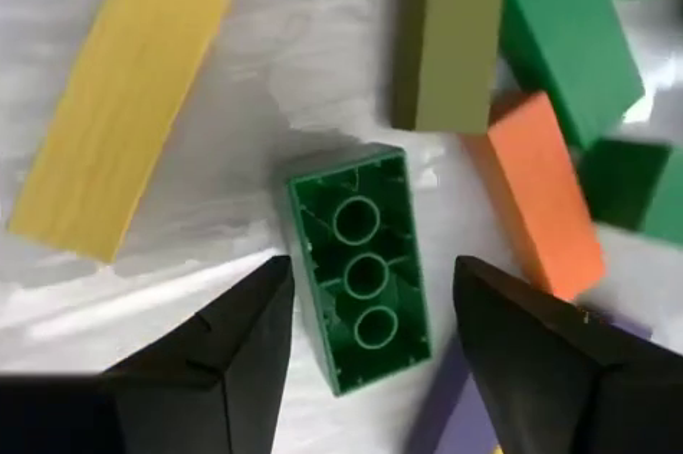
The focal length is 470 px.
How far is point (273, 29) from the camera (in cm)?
12.7
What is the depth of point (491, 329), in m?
0.086
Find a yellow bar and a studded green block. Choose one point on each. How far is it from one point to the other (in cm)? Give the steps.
Yellow bar: at (161, 10), depth ≈ 10.6 cm
Studded green block: at (650, 181), depth ≈ 14.2 cm
Gap in the image plane ≈ 14.2 cm
Depth gap = 14.2 − 10.6 = 3.6 cm
Straight-line distance = √(gap in the image plane² + depth gap²) = √(14.2² + 3.6²) = 14.6 cm
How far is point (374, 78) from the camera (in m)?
0.139
